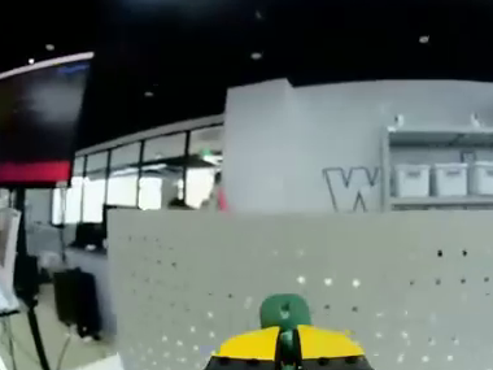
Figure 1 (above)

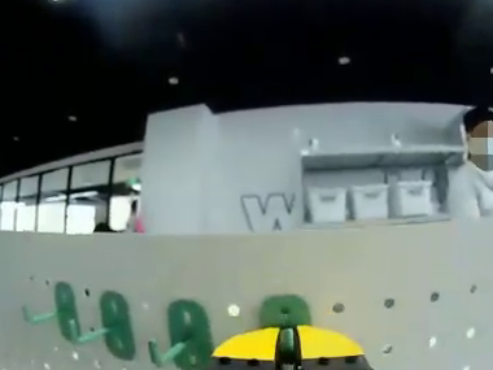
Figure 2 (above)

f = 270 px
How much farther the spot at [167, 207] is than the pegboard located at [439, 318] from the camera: 100 inches.
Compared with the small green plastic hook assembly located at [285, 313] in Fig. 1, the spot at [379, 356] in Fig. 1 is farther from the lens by 3 inches.
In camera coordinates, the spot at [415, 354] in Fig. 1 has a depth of 7 inches.
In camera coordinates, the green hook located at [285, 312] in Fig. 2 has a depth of 5 inches.
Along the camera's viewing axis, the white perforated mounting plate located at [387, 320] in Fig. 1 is 8 inches out.
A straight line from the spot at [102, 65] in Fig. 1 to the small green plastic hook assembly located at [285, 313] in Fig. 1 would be 144 inches long.
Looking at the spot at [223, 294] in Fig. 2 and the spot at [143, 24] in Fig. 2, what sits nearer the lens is the spot at [223, 294] in Fig. 2.
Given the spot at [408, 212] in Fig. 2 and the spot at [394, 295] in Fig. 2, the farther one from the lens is the spot at [408, 212] in Fig. 2.
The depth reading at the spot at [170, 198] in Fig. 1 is 163 inches.
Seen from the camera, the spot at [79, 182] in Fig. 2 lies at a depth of 154 inches.
